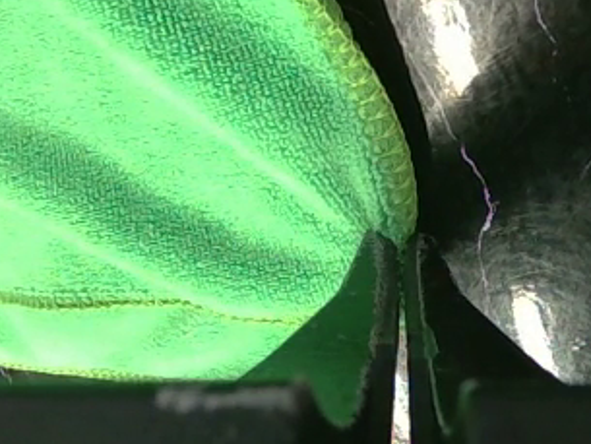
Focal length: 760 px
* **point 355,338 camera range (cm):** 9
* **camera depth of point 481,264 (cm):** 15
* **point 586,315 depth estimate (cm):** 14
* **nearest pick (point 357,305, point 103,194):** point 357,305
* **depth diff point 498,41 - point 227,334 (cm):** -8
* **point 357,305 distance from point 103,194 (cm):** 9
